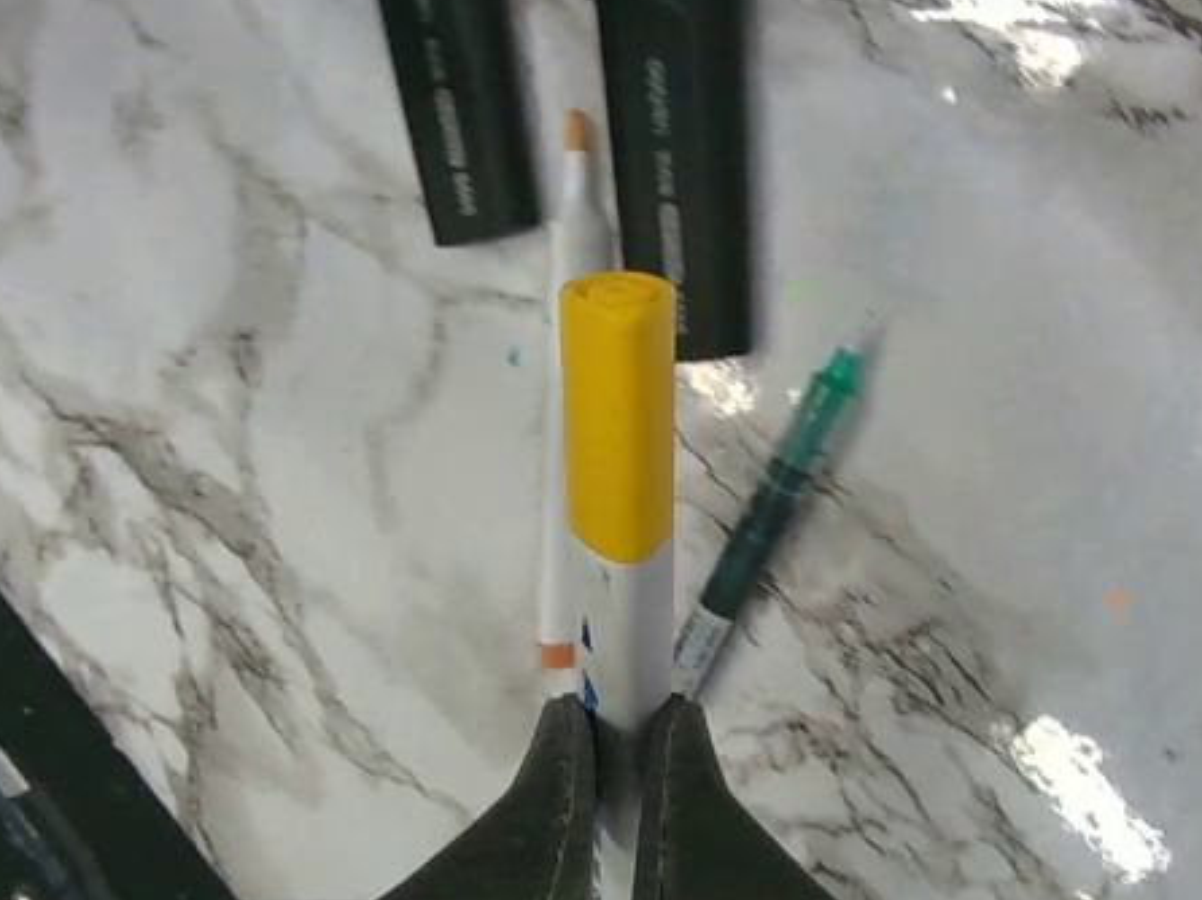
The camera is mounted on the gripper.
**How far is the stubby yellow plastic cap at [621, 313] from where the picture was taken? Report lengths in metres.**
0.106 m

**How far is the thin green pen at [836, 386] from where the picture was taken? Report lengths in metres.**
0.194 m

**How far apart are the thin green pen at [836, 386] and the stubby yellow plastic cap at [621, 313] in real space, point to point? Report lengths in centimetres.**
9.6 cm

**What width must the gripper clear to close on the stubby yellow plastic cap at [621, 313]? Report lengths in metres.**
0.011 m

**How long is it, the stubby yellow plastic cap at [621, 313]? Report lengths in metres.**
0.032 m

